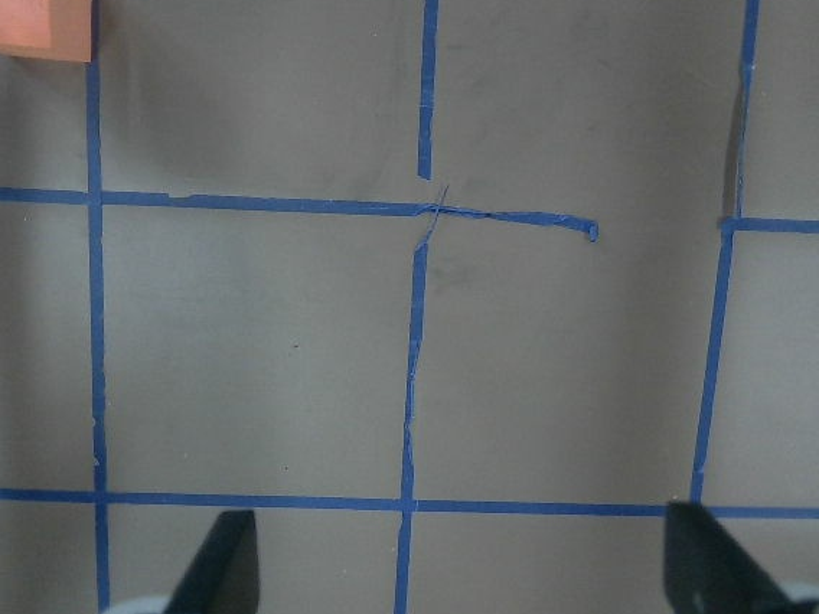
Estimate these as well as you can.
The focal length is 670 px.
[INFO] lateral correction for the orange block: left
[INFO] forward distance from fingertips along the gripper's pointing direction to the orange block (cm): 28
